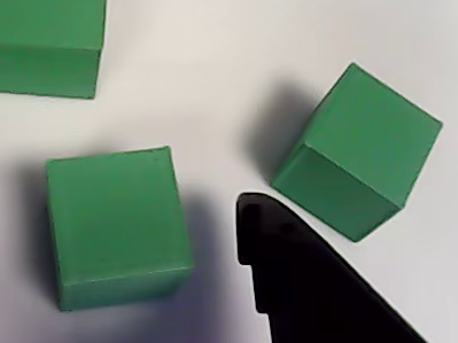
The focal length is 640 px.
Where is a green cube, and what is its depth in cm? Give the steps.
Pixel: (122, 238)
Edge pixels: (53, 236), (182, 221)
Apparent size = sqrt((182 - 53)^2 + (236 - 221)^2) = 130 px
Physical size: about 2.2 cm
Distance = focal length * physical size / apparent size = 640 * 2.2 / 130 = 10.8 cm
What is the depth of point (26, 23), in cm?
11.5
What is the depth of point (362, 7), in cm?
15.5
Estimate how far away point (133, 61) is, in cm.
13.6
